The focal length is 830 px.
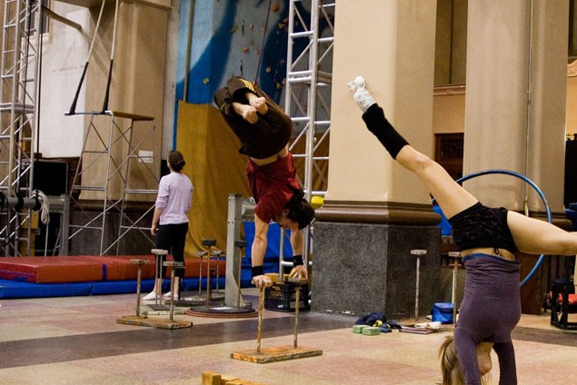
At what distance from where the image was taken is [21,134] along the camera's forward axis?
1714 centimetres

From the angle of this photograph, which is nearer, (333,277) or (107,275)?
(333,277)

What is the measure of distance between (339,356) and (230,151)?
10.1m

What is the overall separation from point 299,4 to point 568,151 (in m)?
9.19

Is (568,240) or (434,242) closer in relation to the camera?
(568,240)

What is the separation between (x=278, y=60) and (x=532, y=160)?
8.24 metres

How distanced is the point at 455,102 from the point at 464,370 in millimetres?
22198

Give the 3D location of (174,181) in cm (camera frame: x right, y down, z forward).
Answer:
(-154, -16, 1127)

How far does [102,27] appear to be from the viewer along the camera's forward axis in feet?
64.4

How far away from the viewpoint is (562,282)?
10.4 metres

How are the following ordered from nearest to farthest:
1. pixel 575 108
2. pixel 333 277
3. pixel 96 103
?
pixel 333 277 → pixel 96 103 → pixel 575 108

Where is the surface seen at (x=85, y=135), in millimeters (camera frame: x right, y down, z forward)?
(-4579, -1286, 18721)

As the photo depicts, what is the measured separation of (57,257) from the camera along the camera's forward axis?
571 inches

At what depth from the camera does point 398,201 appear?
33.9 ft

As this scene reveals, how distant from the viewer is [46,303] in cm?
1156

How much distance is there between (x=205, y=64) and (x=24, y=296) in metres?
8.38

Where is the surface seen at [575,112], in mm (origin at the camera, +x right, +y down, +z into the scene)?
(8316, -2330, 23864)

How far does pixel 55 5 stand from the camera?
21.1 metres

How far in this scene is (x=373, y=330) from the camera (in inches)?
368

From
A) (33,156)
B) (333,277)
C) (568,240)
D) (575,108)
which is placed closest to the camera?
(568,240)

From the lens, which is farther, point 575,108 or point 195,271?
point 575,108

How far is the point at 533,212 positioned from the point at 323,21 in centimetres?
838

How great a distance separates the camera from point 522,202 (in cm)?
1267
